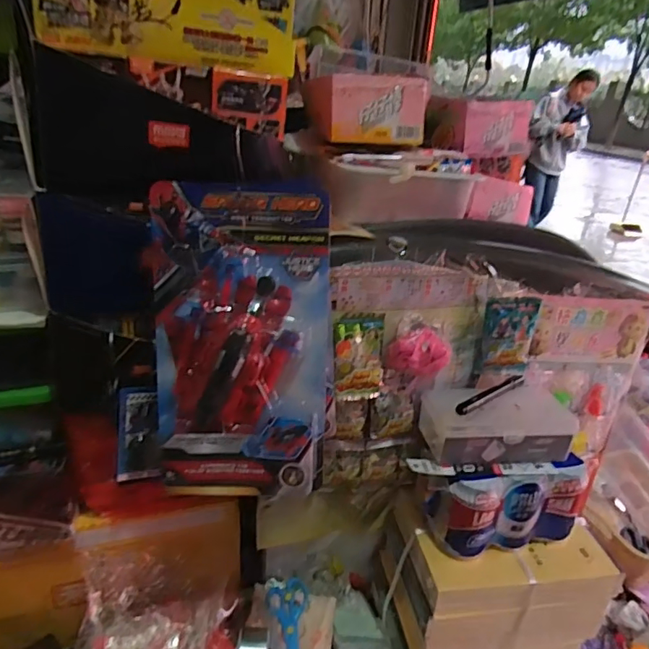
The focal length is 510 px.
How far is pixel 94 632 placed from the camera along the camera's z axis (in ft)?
1.959

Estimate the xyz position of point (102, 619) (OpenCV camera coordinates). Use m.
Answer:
(-0.264, 0.351, 0.605)

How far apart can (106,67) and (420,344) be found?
0.434 metres

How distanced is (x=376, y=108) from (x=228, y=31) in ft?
0.743

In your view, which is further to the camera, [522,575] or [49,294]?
[522,575]

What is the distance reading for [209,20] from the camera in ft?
1.502

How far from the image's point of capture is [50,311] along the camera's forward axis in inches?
20.26

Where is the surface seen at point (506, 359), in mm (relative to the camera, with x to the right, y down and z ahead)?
(240, 46, 670)

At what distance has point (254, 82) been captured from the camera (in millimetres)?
486

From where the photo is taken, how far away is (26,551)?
0.607 m

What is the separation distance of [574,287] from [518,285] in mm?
90

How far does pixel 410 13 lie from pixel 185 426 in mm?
1624

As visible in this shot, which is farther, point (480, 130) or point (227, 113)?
point (480, 130)

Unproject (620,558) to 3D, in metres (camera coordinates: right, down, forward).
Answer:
(0.510, 0.403, 0.874)

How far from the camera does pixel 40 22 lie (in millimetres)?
428

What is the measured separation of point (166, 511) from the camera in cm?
67.1

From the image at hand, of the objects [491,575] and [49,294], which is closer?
[49,294]

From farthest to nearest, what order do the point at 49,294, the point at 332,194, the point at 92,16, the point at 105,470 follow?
the point at 332,194, the point at 105,470, the point at 49,294, the point at 92,16

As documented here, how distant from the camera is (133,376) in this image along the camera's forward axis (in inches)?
21.53

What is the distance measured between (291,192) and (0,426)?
42.9 cm

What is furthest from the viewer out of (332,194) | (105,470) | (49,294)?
(332,194)

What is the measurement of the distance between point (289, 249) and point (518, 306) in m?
0.319

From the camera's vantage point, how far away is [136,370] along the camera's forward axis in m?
0.548
